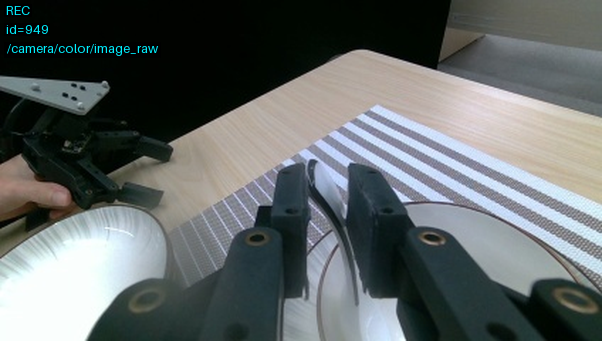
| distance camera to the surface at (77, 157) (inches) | 12 |
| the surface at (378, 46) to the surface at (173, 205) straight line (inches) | 52 |
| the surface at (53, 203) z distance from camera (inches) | 11 |
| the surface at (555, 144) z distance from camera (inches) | 11 |
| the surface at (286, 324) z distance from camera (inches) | 9 |
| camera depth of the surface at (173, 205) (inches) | 13 |
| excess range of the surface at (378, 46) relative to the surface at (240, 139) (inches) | 40 |
